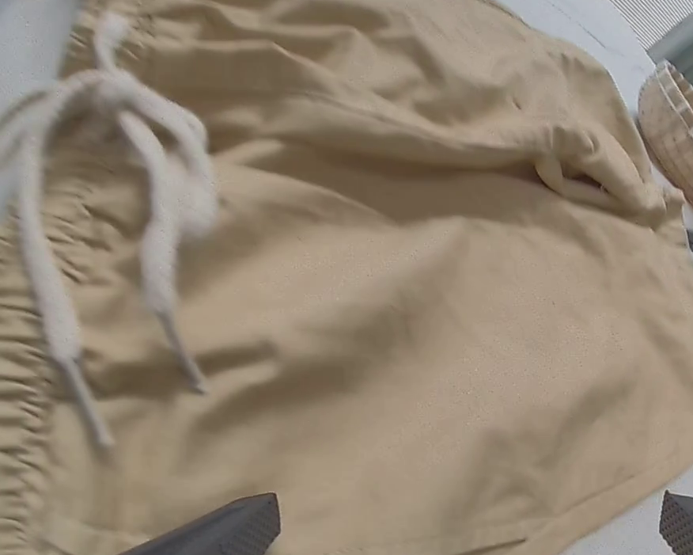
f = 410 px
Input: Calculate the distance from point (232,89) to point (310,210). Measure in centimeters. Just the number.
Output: 5.1
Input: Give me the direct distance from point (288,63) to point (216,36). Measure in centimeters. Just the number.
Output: 3.4
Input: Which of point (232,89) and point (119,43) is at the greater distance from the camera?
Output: point (232,89)
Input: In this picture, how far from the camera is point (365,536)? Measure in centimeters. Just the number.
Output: 11.1
